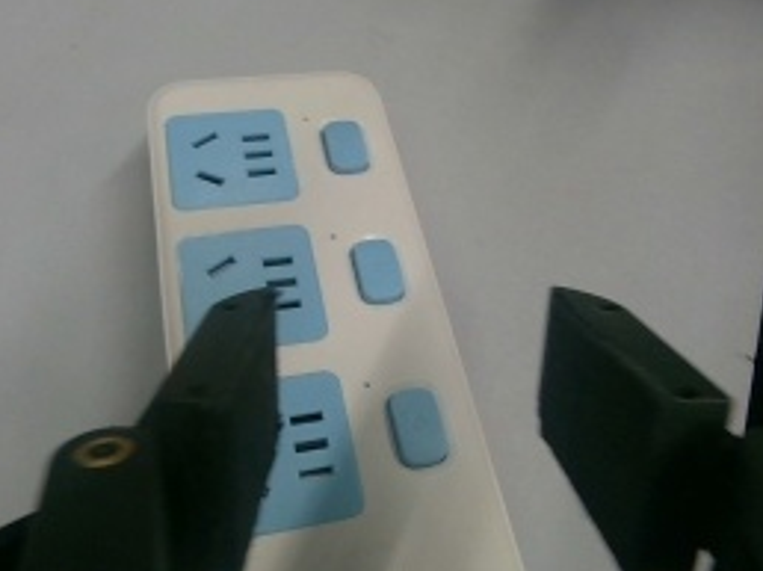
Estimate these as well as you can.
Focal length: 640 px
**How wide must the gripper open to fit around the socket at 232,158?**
That'd be about 1.3 inches.

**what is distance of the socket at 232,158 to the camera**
7.1 inches.

